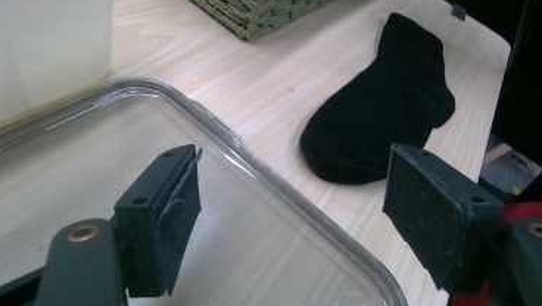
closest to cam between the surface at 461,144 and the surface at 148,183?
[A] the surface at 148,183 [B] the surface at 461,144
A
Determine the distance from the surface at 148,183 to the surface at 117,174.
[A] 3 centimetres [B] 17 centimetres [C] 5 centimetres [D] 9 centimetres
D
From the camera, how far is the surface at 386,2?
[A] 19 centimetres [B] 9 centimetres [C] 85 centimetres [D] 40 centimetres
D
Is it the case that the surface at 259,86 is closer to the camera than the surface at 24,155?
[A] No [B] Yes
A
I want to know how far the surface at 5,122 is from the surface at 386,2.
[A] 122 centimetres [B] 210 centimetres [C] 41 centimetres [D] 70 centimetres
C
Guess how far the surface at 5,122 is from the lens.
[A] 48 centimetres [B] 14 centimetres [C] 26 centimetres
B
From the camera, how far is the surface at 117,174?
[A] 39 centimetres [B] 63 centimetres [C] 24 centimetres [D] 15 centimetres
D
